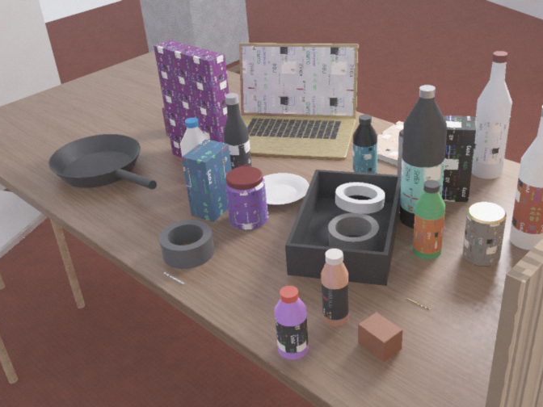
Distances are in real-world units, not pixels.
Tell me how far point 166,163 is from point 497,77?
0.86 m

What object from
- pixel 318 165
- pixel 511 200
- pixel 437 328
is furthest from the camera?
pixel 318 165

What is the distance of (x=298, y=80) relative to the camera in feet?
6.15

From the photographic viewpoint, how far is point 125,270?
140.3 centimetres

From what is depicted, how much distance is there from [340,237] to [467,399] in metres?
0.42

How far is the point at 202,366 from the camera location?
214.7 centimetres

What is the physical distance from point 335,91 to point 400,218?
55.4cm

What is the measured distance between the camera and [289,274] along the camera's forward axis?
1.31 meters

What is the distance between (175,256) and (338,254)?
1.260 ft

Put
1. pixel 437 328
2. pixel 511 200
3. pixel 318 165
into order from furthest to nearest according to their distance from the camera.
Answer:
1. pixel 318 165
2. pixel 511 200
3. pixel 437 328

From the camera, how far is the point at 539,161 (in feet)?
4.03

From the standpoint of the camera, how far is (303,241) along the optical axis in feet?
4.61

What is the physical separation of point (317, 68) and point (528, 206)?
0.79 metres

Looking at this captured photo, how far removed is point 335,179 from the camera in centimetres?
150.8

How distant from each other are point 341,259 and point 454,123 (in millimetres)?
494

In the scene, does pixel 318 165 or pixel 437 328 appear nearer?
pixel 437 328

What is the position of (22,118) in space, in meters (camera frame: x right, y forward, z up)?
(-0.792, 2.075, 0.271)

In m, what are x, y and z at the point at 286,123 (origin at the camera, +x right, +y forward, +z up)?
(0.043, 1.878, 0.232)

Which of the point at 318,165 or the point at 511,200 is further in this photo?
the point at 318,165

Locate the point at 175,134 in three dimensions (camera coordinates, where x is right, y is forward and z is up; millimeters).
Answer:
(-255, 1738, 184)

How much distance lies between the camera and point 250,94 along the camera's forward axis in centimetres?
192.0

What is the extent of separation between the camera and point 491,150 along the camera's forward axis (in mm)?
1527
